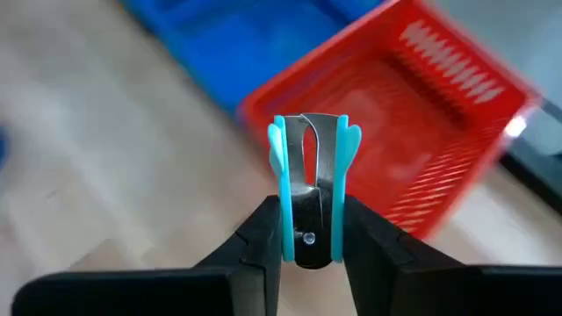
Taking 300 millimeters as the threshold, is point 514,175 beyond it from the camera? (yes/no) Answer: no
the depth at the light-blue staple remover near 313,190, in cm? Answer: 9.5 centimeters.
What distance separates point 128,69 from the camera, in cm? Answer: I'd say 21.5 centimeters.
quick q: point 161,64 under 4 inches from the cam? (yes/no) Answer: no
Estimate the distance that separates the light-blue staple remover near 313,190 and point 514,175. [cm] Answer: It's about 20.4 centimeters.
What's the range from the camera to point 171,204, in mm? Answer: Roughly 183 millimeters from the viewpoint.
